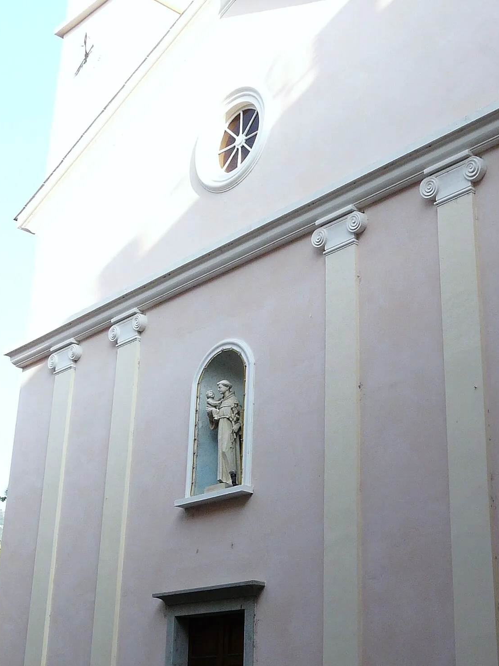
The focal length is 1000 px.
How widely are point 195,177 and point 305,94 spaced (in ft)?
6.33

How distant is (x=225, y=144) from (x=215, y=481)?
13.3 ft

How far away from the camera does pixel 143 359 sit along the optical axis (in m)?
11.8

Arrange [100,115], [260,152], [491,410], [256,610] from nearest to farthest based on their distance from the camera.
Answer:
[491,410]
[256,610]
[260,152]
[100,115]

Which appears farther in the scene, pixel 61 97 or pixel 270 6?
pixel 61 97

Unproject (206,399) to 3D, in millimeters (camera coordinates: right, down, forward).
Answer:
(-451, 713, 10704)

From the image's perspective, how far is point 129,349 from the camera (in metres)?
12.0

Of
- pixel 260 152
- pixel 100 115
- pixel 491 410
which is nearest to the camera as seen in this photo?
pixel 491 410

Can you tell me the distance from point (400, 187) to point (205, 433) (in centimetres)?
343

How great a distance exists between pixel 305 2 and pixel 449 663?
7227 mm

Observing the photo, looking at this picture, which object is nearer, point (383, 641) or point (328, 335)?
point (383, 641)

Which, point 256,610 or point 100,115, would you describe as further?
point 100,115

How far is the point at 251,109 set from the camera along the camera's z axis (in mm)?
11637

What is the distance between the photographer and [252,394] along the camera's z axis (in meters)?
10.0

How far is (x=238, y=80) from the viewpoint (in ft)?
38.8

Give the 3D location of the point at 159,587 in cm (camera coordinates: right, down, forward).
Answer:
(-93, 262, 1037)

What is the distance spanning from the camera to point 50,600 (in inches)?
468

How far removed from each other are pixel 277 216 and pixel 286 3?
2.78m

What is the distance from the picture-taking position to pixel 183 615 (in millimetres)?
9962

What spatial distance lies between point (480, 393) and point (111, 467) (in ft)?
17.1

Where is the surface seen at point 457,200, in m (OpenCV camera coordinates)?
(1.78, -1.14, 8.45)

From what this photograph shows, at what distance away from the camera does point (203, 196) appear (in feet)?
38.5

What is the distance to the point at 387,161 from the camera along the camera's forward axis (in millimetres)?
9060
